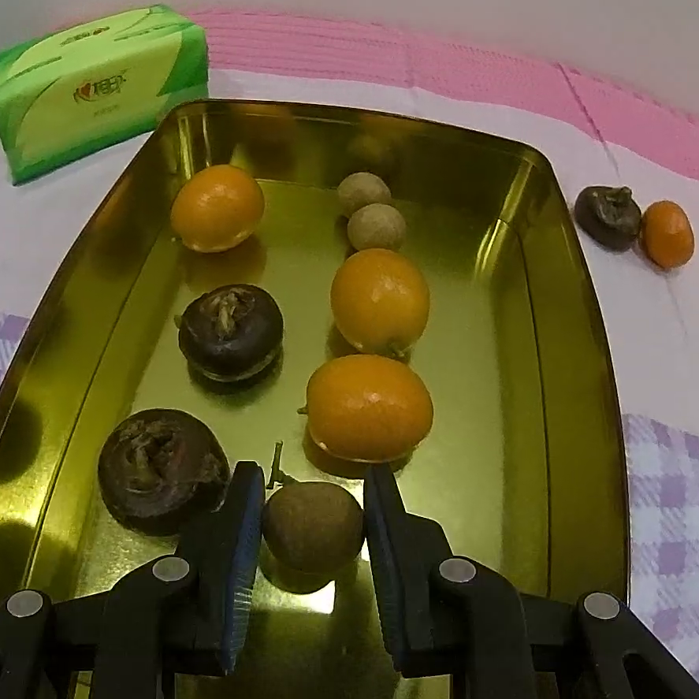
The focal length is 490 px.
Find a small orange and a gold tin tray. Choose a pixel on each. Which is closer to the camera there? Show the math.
Small orange: pixel (219, 206), depth ≈ 18.7 cm
Gold tin tray: pixel (521, 459), depth ≈ 16.3 cm
Compare the depths: 16.3 < 18.7
Closer: gold tin tray
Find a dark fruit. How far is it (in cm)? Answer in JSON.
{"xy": [161, 462], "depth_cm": 13.3}
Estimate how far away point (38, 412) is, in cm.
13.4
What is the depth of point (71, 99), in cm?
22.0
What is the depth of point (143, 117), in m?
0.255
